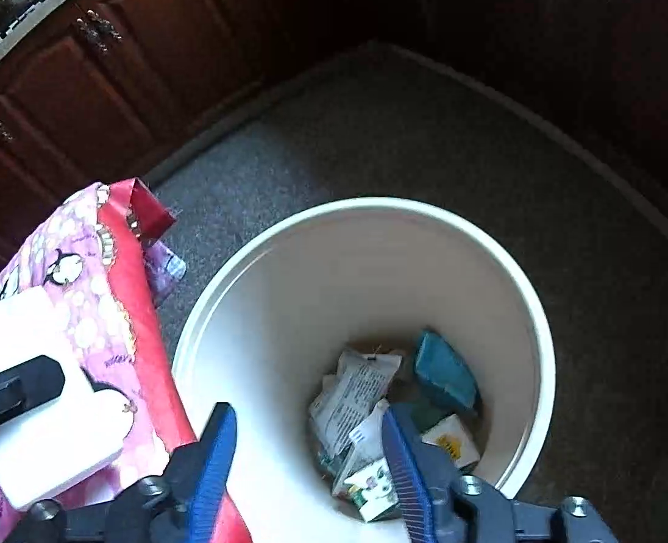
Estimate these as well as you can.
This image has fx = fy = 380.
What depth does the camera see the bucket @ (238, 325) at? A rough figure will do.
33 centimetres.

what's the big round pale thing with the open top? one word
bin

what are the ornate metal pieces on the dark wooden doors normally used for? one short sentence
They're handles for pulling the cabinet doors open.

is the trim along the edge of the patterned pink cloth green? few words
no, it's red

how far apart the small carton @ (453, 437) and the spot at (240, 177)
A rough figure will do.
101 centimetres.

